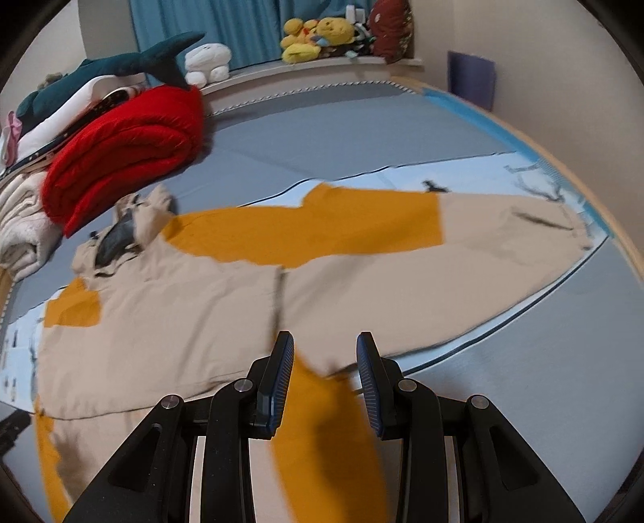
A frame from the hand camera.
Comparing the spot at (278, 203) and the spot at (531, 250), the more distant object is the spot at (278, 203).
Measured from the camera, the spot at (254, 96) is 833 millimeters away.
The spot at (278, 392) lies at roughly 80 millimeters from the camera.
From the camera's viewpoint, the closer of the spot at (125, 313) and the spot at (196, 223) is the spot at (125, 313).
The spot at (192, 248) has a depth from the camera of 326 millimeters.
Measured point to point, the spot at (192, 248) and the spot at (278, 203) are 150 millimeters apart.
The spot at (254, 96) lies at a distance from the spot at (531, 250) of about 1091 millimeters.
